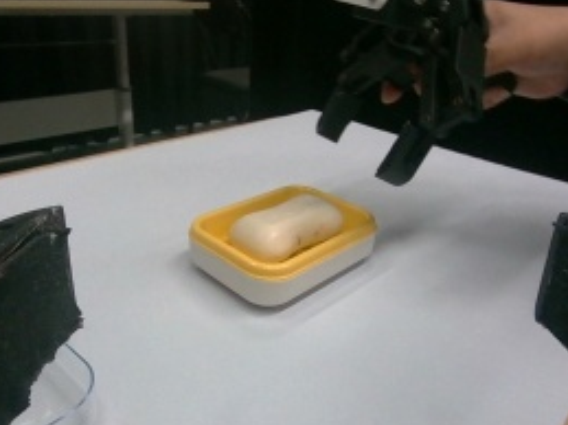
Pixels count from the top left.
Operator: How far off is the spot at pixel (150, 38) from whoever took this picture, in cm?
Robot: 228.2
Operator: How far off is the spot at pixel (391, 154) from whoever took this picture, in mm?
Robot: 313
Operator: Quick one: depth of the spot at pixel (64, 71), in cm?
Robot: 201.9
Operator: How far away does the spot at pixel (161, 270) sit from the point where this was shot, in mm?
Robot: 354
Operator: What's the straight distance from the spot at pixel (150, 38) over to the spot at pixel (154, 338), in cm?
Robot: 227.3
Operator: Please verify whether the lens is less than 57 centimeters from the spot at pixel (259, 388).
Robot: Yes.
